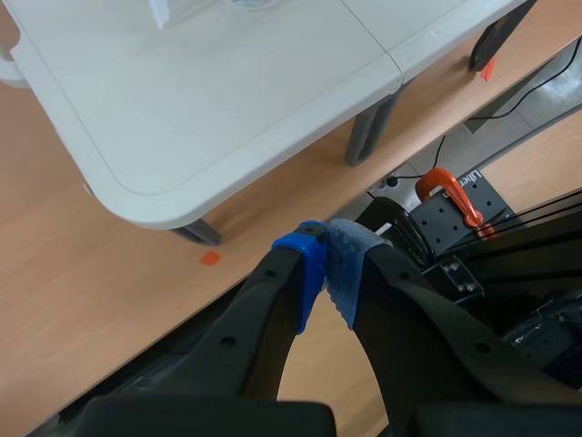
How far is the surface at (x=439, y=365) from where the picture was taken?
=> ~7.0 centimetres
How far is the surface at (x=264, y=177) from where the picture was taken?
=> ~51.5 centimetres
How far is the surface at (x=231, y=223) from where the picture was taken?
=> ~50.6 centimetres
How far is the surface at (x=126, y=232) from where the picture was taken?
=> ~50.6 centimetres
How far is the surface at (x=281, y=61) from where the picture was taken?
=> ~30.9 centimetres
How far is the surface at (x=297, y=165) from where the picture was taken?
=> ~51.8 centimetres
